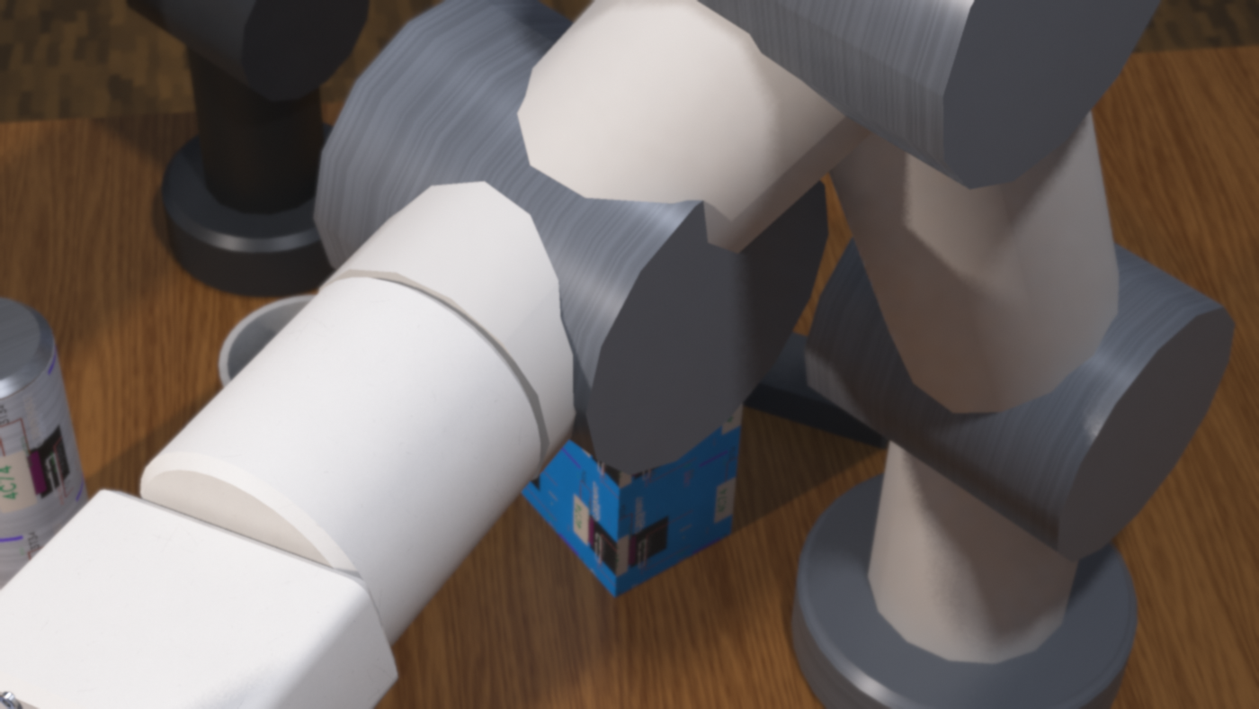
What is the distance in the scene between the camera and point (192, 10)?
35.87 inches

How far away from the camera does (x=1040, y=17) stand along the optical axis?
51.8cm

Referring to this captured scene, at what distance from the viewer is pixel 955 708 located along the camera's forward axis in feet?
2.70

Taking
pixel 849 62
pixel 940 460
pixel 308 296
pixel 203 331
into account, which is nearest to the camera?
pixel 849 62

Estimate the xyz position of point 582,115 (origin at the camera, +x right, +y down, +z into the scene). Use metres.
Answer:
(-0.012, -0.060, 0.580)

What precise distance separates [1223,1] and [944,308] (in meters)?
2.08

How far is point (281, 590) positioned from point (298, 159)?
481mm

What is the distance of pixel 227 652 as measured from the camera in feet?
1.68

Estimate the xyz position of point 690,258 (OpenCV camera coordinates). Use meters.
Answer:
(0.016, -0.025, 0.589)

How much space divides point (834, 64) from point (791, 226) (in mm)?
103

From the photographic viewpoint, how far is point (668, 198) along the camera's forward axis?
0.58 m

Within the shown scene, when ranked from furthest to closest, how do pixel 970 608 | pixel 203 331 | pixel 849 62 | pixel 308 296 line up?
pixel 203 331, pixel 308 296, pixel 970 608, pixel 849 62

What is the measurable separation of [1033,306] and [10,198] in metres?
0.56

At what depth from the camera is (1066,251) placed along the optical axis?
2.138ft

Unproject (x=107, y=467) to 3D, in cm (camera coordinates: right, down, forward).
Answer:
(-21.3, 4.6, 93.7)

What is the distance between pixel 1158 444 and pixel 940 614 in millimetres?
108

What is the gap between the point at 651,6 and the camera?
562 mm

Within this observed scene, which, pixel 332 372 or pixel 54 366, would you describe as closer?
pixel 332 372

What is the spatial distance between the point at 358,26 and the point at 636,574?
0.836 ft

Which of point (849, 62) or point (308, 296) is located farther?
point (308, 296)

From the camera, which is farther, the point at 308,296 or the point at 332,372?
the point at 308,296

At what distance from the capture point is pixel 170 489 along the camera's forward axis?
55.0 cm

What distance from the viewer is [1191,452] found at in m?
0.96
